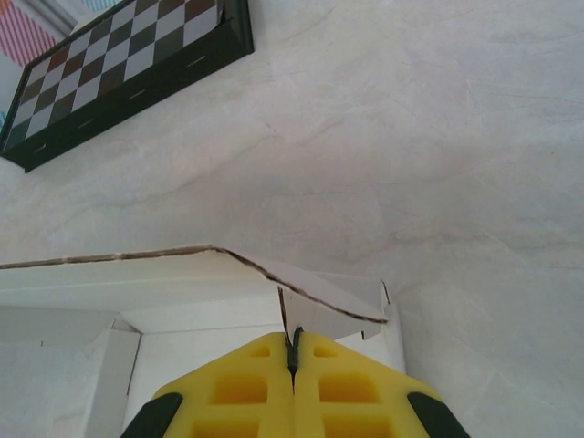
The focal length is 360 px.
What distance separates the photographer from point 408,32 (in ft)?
0.948

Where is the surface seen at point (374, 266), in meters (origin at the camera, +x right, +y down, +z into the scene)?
(0.053, 0.029, 0.220)

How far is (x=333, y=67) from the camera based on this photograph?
0.309m

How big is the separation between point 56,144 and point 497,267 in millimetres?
487

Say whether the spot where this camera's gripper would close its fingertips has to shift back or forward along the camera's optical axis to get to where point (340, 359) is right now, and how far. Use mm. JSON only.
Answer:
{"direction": "back", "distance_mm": 19}

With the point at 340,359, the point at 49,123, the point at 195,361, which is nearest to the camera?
the point at 340,359

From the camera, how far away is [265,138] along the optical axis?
309 mm

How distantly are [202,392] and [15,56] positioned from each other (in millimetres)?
794

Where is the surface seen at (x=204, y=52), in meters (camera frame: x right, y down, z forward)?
(-0.084, -0.170, 0.361)

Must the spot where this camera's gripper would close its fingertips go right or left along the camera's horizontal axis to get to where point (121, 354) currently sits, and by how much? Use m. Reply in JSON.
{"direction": "left", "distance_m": 0.123}

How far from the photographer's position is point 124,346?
0.860 ft

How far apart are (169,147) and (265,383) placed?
336 millimetres

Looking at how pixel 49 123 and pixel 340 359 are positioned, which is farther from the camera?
pixel 49 123

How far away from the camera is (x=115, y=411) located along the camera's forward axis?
0.822ft

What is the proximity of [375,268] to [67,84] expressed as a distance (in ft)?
1.455

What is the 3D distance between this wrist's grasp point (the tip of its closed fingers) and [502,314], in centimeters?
14.0

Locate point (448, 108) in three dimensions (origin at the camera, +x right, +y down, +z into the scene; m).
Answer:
(0.110, -0.077, 0.244)

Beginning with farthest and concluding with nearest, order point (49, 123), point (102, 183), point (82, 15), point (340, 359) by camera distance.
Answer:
point (82, 15) → point (49, 123) → point (102, 183) → point (340, 359)

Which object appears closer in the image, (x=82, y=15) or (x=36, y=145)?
(x=36, y=145)

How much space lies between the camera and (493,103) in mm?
231

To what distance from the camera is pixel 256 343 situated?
8.2 centimetres

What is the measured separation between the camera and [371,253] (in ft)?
0.738

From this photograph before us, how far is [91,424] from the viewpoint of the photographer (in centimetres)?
24.0

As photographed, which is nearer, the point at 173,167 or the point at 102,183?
the point at 173,167

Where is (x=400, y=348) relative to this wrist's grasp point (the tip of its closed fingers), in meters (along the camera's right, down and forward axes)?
(0.059, 0.034, 0.101)

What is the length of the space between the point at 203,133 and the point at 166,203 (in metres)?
0.078

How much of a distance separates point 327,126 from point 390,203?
89mm
